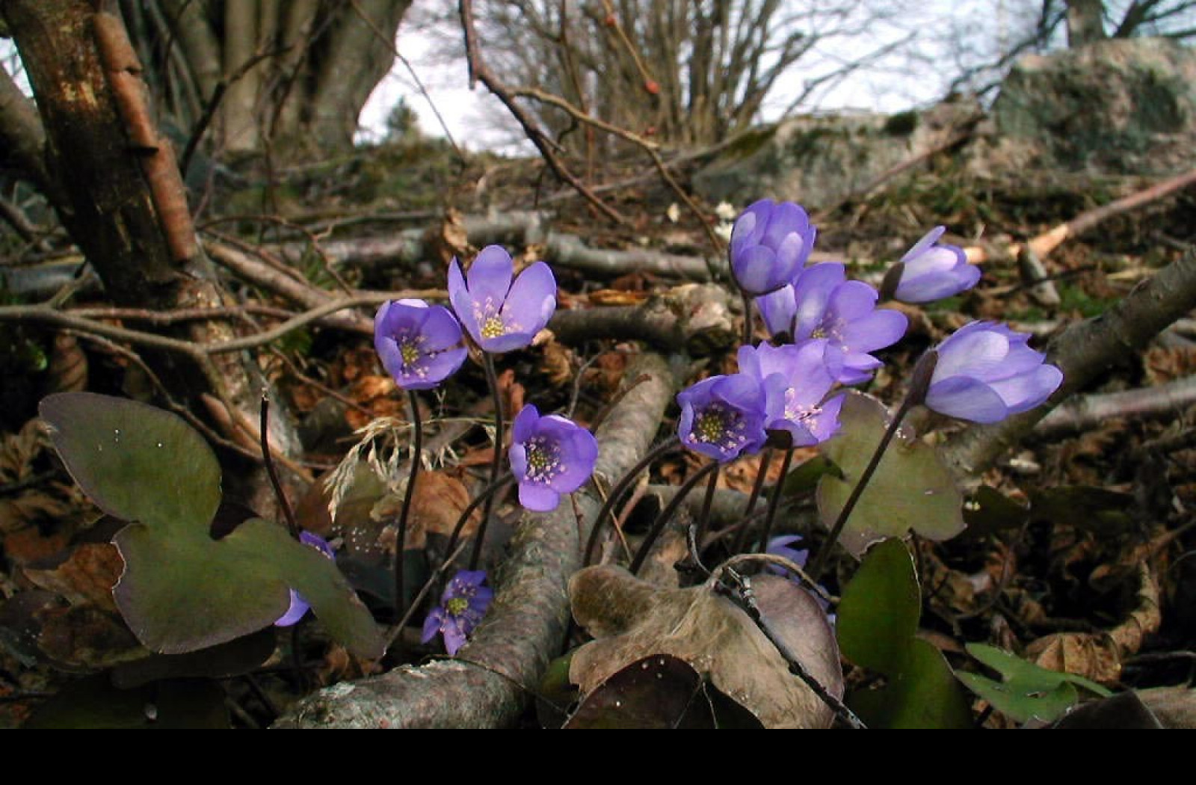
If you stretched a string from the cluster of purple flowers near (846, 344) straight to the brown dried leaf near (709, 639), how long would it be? approx. 0.105 metres
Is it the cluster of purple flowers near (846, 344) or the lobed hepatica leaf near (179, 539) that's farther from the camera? the cluster of purple flowers
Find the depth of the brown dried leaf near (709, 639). approx. 0.286 metres
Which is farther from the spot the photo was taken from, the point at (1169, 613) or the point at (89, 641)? the point at (1169, 613)
